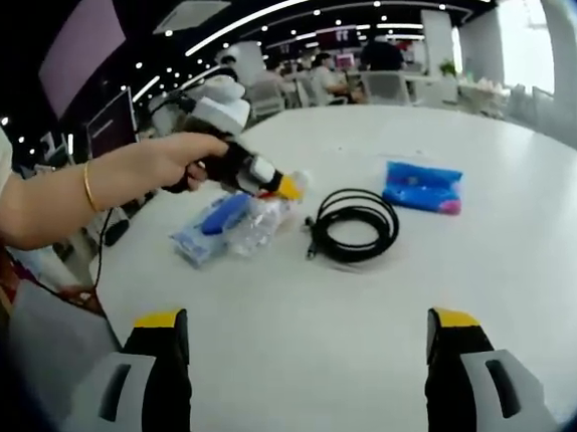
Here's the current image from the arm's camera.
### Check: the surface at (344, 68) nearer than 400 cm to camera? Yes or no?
Yes.

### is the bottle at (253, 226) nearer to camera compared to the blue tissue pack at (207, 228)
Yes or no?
Yes.

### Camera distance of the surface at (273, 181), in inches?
10.1 in.

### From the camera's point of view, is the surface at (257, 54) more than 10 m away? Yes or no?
No.

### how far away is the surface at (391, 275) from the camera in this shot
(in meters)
0.206 m.

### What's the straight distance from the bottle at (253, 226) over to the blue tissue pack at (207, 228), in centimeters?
11.6 cm.

